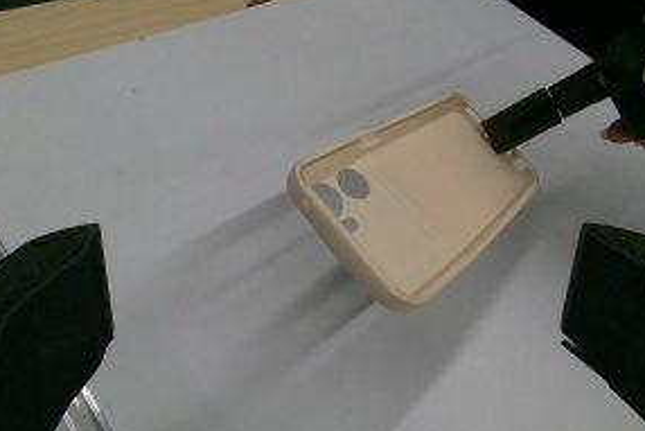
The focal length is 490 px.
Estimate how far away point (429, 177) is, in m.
0.26
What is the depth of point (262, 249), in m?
0.28
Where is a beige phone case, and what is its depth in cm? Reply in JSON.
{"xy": [407, 195], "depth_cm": 24.4}
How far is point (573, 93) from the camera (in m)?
0.26
